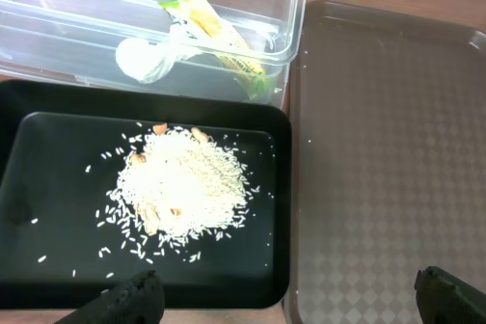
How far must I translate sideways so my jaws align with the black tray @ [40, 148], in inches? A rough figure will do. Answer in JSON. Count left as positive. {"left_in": 9}
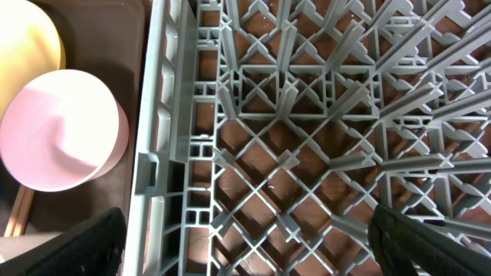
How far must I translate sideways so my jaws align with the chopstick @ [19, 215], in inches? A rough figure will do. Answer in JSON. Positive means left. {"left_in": 10}
